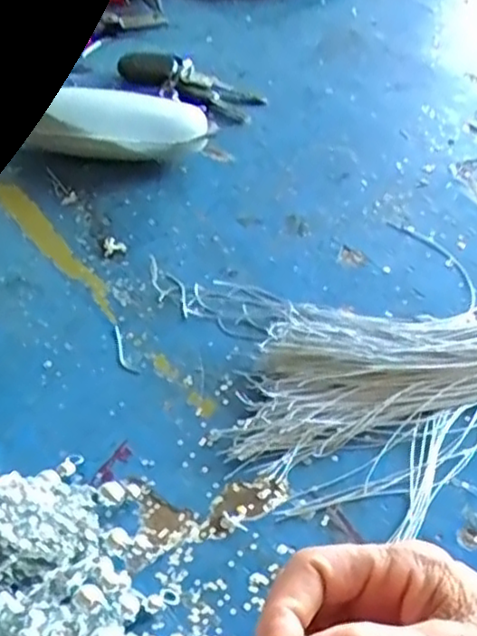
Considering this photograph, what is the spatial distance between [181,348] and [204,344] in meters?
0.014

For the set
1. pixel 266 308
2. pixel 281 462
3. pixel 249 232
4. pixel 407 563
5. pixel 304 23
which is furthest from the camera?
pixel 304 23

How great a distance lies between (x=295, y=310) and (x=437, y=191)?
0.573 ft

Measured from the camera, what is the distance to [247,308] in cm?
43.6

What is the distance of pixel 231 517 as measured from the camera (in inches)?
13.20

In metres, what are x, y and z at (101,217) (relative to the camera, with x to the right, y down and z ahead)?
(-0.095, -0.068, 0.508)

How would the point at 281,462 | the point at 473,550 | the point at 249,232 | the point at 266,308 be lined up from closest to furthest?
1. the point at 473,550
2. the point at 281,462
3. the point at 266,308
4. the point at 249,232

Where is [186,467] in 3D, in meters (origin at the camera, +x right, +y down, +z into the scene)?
(-0.027, 0.077, 0.357)

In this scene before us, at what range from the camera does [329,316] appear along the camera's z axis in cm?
42.1

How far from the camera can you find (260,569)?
1.031 ft

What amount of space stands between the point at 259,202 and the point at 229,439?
21.4 centimetres

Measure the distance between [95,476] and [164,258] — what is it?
0.566ft

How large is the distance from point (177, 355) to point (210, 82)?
11.67 inches

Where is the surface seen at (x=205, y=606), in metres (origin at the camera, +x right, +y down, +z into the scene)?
(-0.015, 0.130, 0.303)

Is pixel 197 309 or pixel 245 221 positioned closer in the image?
pixel 197 309

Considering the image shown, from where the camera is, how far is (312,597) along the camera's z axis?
0.766 ft

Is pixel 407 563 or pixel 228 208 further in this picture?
pixel 228 208

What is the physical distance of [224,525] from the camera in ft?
1.091

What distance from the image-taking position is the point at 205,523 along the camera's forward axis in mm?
334

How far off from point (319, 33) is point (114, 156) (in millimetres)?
281

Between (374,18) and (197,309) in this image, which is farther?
(374,18)

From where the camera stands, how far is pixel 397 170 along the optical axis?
542 millimetres

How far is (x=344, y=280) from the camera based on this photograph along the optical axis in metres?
0.456
